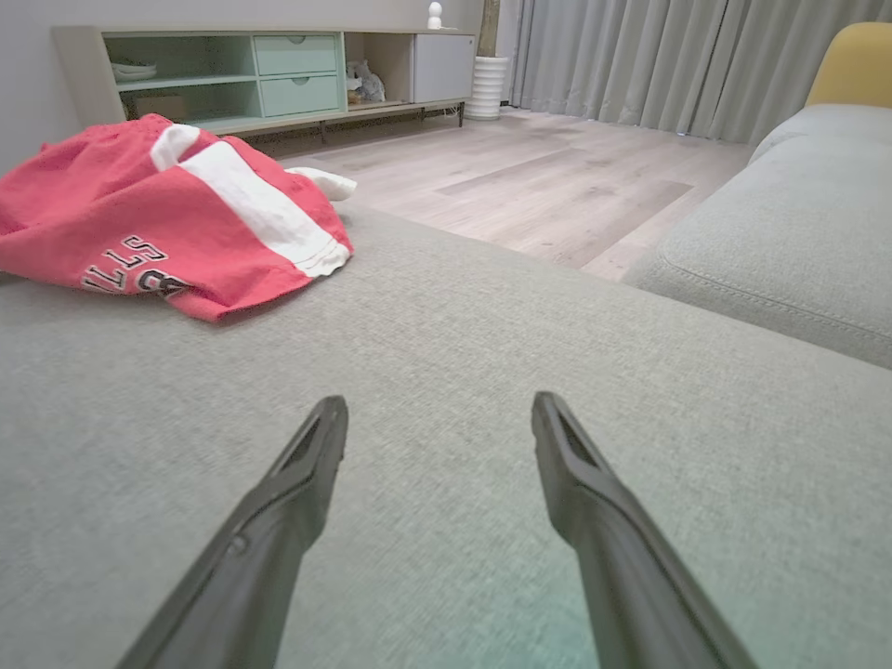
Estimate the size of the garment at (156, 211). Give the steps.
Physical size: about 21.8 cm
Edge pixels: (5, 176), (348, 257)
Size in the image = sqrt((348 - 5)^2 + (257 - 176)^2) = 352 px
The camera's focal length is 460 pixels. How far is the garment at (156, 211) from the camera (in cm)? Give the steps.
Depth = focal length * physical size / size in the image = 460 * 21.8 / 352 = 28.5 cm
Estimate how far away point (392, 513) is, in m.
0.15
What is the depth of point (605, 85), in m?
3.13
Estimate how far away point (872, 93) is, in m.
1.81
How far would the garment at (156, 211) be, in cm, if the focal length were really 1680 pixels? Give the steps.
Depth = focal length * physical size / size in the image = 1680 * 21.8 / 352 = 104.0 cm
